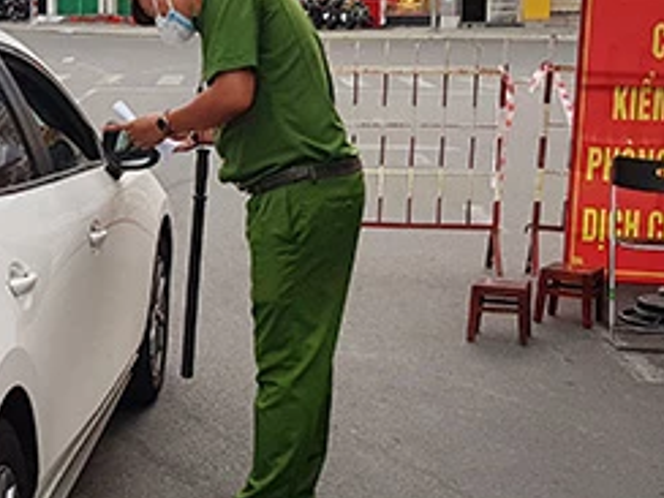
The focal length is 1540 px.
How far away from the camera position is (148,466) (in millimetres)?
5421

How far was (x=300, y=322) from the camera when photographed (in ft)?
15.0

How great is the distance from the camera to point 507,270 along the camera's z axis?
954 cm

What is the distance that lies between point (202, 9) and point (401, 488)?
1.88 metres

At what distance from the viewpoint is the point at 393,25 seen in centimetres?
4655

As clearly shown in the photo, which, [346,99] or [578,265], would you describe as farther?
[346,99]

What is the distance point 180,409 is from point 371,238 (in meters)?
4.56

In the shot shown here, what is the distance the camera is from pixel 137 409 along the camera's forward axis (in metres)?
6.08

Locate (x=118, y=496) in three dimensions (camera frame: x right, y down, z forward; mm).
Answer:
(-715, 829, 5107)

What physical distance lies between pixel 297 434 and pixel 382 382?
2305 millimetres

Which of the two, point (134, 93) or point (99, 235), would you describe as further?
point (134, 93)

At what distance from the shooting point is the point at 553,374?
7089 mm

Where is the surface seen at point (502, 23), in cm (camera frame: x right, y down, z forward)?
(505, -675, 4633)

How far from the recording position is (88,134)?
5.21 metres

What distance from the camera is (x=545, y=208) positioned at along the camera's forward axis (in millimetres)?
11777

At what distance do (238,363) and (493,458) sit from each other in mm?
1619

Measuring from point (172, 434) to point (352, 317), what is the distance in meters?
2.42

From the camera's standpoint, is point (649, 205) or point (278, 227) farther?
point (649, 205)

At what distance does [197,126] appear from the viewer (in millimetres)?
4453

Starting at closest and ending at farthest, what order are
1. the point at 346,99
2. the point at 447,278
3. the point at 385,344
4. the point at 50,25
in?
the point at 385,344 < the point at 447,278 < the point at 346,99 < the point at 50,25

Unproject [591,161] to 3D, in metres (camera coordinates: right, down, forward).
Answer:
(1.46, -0.49, 8.81)

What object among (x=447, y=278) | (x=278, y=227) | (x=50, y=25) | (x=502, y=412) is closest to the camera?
(x=278, y=227)

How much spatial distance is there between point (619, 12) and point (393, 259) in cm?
216
